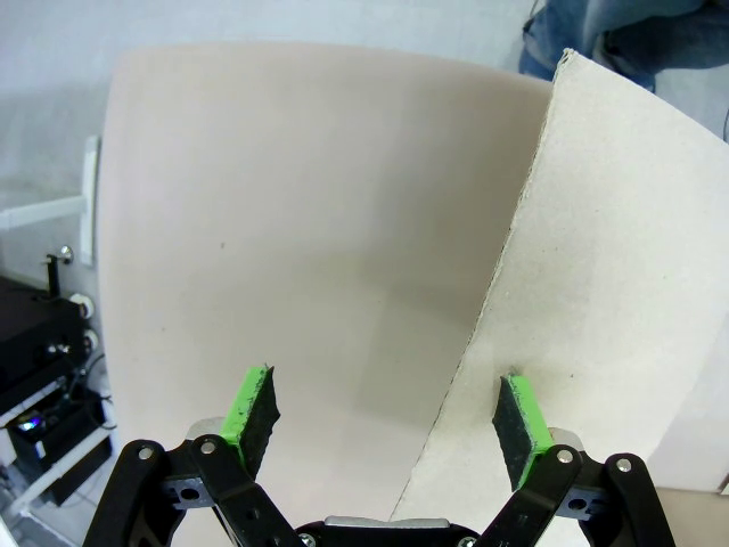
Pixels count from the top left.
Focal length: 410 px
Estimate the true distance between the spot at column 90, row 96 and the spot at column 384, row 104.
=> 148.2 cm
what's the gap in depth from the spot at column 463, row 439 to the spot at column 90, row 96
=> 101.7 cm
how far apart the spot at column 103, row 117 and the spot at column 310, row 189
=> 137.8 cm
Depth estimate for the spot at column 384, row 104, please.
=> 23.9 cm
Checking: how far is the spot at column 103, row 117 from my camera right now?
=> 117.9 cm
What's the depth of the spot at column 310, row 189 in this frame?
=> 26.1 cm
